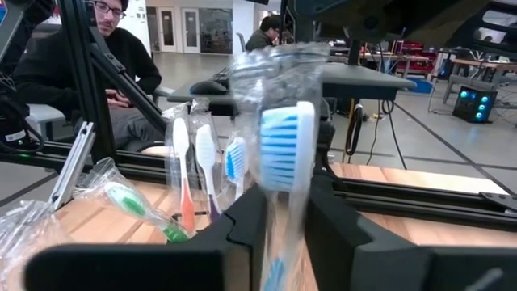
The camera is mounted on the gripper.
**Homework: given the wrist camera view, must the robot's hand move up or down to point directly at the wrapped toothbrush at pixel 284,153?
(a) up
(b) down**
a

